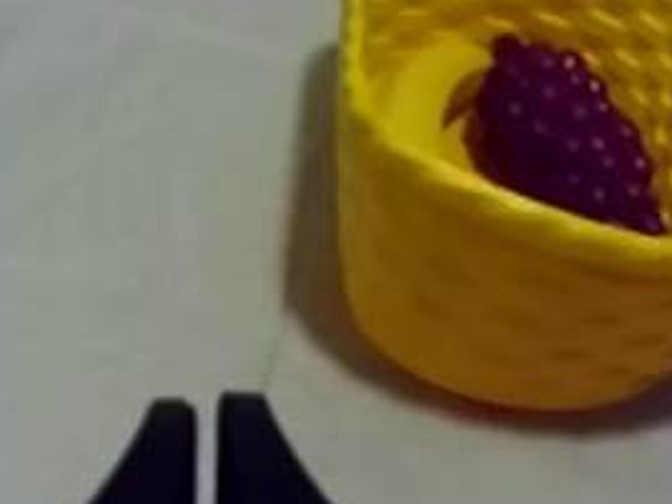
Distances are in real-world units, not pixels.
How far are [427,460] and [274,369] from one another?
0.200ft

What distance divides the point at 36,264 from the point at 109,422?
0.232ft

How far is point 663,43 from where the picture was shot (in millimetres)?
430

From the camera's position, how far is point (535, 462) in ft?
1.086

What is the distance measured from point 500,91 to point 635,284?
6.53 inches

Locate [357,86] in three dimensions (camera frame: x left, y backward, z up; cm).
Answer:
(-0.6, -28.3, 4.8)

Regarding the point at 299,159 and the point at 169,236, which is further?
the point at 299,159

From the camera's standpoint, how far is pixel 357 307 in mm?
344

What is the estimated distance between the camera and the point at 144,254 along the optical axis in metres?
0.355

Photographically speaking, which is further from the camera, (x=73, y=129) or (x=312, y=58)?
(x=312, y=58)

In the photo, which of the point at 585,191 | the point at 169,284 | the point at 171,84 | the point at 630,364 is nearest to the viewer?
the point at 630,364

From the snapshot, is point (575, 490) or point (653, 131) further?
point (653, 131)

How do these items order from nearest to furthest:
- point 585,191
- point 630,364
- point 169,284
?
point 630,364 < point 169,284 < point 585,191

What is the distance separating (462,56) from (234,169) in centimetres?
12.0

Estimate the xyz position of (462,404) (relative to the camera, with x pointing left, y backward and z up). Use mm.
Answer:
(-45, -341, -54)

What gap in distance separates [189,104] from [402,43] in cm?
9.9

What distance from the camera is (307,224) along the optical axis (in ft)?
1.261

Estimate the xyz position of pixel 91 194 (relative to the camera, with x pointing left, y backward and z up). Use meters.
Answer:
(0.094, -0.370, 0.022)

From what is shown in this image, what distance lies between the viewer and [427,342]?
1.050ft

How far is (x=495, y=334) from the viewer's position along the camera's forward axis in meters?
0.304

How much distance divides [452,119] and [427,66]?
27mm

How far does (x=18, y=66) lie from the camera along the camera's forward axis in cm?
41.0

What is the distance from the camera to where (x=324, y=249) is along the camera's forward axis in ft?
1.238
